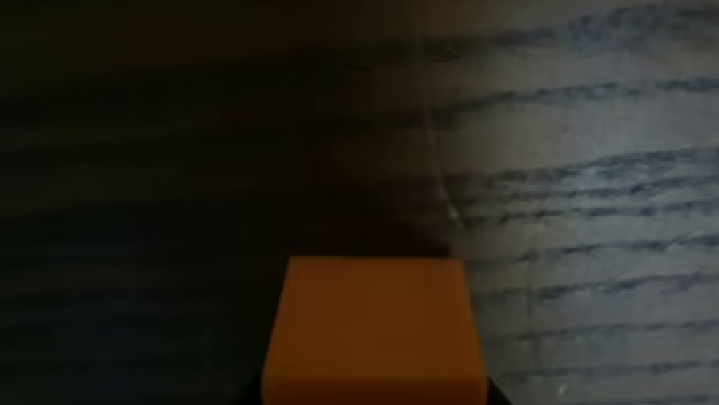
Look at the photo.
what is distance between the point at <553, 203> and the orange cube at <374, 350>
I get 1.4 inches.
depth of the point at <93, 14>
That's 3.2 inches.
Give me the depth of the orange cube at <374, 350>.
The camera is 3.1 inches from the orange cube at <374, 350>.
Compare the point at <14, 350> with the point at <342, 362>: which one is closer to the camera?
That's the point at <342, 362>.
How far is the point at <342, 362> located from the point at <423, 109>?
1.4 inches or so.
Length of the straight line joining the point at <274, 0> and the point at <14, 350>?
Looks like 2.7 inches.
